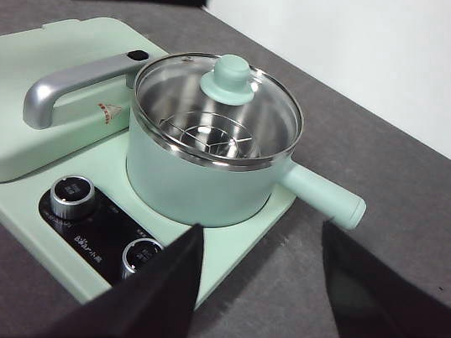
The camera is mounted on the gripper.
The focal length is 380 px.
Question: From the camera's view, does putting your hand on the right side of the knob near (71, 192) and pushing move the knob near (71, 192) toward the lid near (211, 108)?
[1] yes
[2] no
Answer: [2] no

Question: To swap the lid near (211, 108) and the knob near (71, 192), which way should someone at the camera slide the lid near (211, 108), right or left?
[1] left
[2] right
Answer: [1] left

